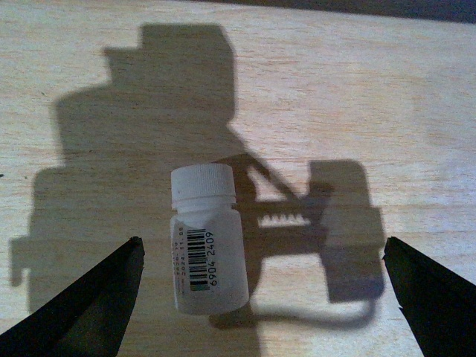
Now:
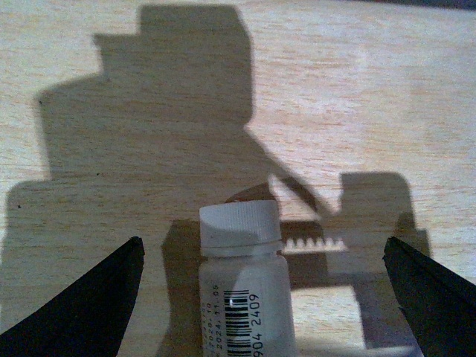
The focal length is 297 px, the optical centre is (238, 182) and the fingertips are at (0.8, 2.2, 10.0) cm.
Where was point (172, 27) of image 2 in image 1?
[168, 42]
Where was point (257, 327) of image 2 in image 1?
[212, 257]
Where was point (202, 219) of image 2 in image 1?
[172, 178]
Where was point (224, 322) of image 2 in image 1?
[187, 254]
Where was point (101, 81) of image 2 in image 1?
[106, 83]
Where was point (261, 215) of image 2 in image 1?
[218, 174]
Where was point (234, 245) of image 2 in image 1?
[195, 196]
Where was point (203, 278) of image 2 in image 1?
[173, 224]
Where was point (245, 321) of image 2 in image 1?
[202, 252]
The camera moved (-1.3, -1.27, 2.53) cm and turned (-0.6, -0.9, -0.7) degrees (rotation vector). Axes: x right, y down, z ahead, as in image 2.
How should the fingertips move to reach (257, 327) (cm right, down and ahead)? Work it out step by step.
Same point in image 1: (212, 257)
Lens distortion: small
Without the rotation = (212, 257) rotated by (0.6, 0.9, 0.7) degrees = (216, 253)
Shift in y = 253 − 327 = -74 px
Pixels from centre = 253 − 182 = 71 px
Depth = (focal length × move down − pixels from centre × move ahead) ÷ shift = (297 × (-1.27) − 71 × 2.53) ÷ (-74) = (-377.19 − 179.63) ÷ (-74) = -556.82 ÷ (-74) = 7.5 cm
Right of the camera = (x − centre x) × depth ÷ focal length = (257 − 238) × 7.5 ÷ 297 = 0.5 cm
Down from the camera = (y − centre y) × depth ÷ focal length = (327 − 182) × 7.5 ÷ 297 = 3.7 cm
From the fingertips = (right, down, depth) − fingertips = (0.5, 3.7, 7.5) − (0.8, 2.2, 10.0) = (-0.3, 1.5, -2.5) cm
Between the fingers? maybe
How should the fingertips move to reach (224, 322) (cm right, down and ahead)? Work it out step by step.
Same point in image 1: (187, 254)
Lens distortion: small
Without the rotation = (187, 254) rotated by (0.6, 0.9, 0.7) degrees = (191, 250)
Shift in y = 250 − 322 = -72 px
Pixels from centre = 250 − 182 = 68 px
Depth = (focal length × move down − pixels from centre × move ahead) ÷ shift = (297 × (-1.27) − 68 × 2.53) ÷ (-72) = (-377.19 − 172.04) ÷ (-72) = -549.23 ÷ (-72) = 7.6 cm
Right of the camera = (x − centre x) × depth ÷ focal length = (224 − 238) × 7.6 ÷ 297 = -0.4 cm
Down from the camera = (y − centre y) × depth ÷ focal length = (322 − 182) × 7.6 ÷ 297 = 3.6 cm
From the fingertips = (right, down, depth) − fingertips = (-0.4, 3.6, 7.6) − (0.8, 2.2, 10.0) = (-1.2, 1.4, -2.4) cm
Between the fingers? maybe
